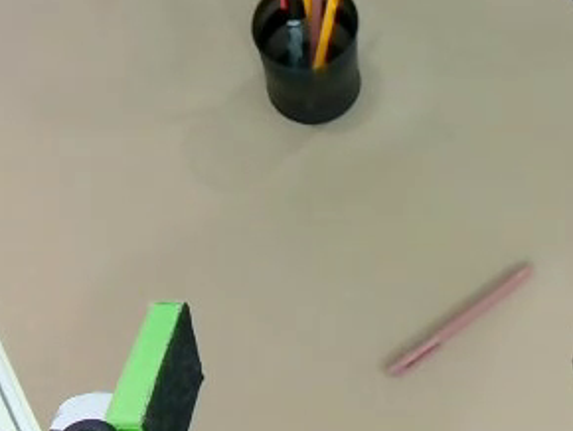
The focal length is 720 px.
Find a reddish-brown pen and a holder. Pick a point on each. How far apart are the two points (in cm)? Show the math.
Reddish-brown pen: at (457, 321), depth: about 53.3 cm
Holder: at (309, 56), depth: about 58.6 cm
Difference across the image: about 23.7 cm
Depth difference = 58.6 - 53.3 = 5.3 cm
Distance = sqrt(difference across the image^2 + depth difference^2) = sqrt(23.7^2 + 5.3^2) = 24.3 cm
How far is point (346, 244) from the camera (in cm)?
56.5
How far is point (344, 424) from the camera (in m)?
0.506
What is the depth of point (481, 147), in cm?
60.0
